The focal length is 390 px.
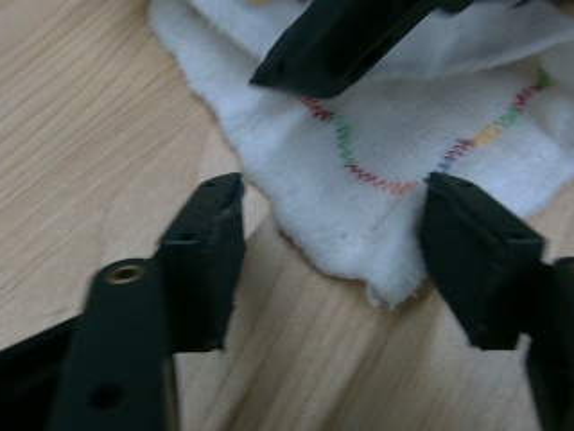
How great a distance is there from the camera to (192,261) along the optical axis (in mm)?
69

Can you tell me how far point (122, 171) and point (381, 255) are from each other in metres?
0.081

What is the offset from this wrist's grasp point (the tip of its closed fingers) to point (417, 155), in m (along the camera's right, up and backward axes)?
(0.024, 0.021, -0.007)

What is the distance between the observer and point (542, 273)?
65 mm

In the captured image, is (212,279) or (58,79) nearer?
(212,279)

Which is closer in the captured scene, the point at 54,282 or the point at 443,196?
the point at 443,196

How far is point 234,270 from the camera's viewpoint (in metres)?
0.087

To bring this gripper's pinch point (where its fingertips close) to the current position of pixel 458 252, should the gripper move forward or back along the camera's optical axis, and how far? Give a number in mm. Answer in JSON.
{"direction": "back", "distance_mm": 33}

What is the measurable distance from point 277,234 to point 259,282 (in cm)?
1.5

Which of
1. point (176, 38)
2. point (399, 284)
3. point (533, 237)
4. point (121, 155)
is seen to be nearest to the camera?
point (533, 237)

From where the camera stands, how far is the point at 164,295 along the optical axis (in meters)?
0.065

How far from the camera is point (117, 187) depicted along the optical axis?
0.391 ft

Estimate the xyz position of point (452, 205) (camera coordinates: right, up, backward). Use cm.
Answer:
(3.5, 0.2, -8.0)

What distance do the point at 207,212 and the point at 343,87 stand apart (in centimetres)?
5.5

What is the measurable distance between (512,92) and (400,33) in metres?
0.058

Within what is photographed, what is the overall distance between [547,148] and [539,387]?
8.5 centimetres

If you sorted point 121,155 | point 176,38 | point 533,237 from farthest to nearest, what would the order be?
point 176,38
point 121,155
point 533,237

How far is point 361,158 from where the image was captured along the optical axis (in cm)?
11.7

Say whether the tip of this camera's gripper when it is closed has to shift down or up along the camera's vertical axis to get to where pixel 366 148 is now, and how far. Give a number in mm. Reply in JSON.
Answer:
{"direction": "up", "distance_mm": 23}

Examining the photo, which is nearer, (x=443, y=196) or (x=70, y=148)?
(x=443, y=196)

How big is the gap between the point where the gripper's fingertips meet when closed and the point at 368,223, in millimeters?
8

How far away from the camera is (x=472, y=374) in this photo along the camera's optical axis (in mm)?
92

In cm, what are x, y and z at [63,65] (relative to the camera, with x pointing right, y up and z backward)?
(-8.0, 5.3, -14.3)

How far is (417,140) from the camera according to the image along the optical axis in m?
0.120

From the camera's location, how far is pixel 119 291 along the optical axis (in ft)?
0.212

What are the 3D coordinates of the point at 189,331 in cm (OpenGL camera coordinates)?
(-1.8, -2.2, -7.4)

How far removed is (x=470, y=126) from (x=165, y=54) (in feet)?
0.358
